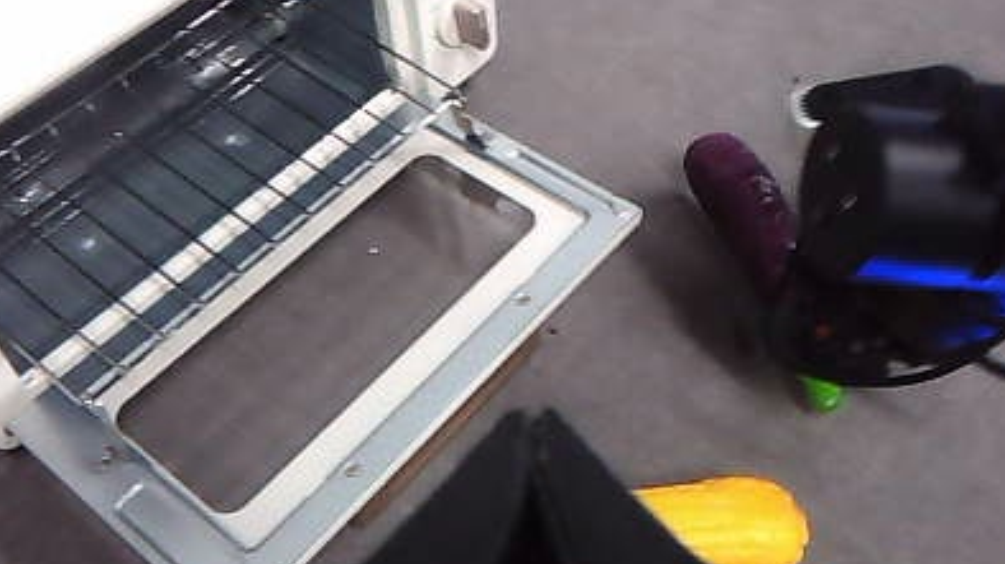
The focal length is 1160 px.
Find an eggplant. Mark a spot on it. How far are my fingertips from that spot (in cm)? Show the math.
Where the fingertips would meet: at (538, 494), depth: about 12.3 cm
Eggplant: at (738, 195), depth: about 61.6 cm
Ahead = object depth - fingertip depth = 61.6 - 12.3 = 49.3 cm
Right of the fingertips: about 11.0 cm
Down from the fingertips: about -4.1 cm
Total distance = sqrt(ahead^2 + right^2 + down^2) = sqrt(49.3^2 + 11.0^2 + (-4.1)^2) = 50.7 cm
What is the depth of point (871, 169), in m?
0.403
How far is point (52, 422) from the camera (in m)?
0.541
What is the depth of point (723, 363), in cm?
60.2
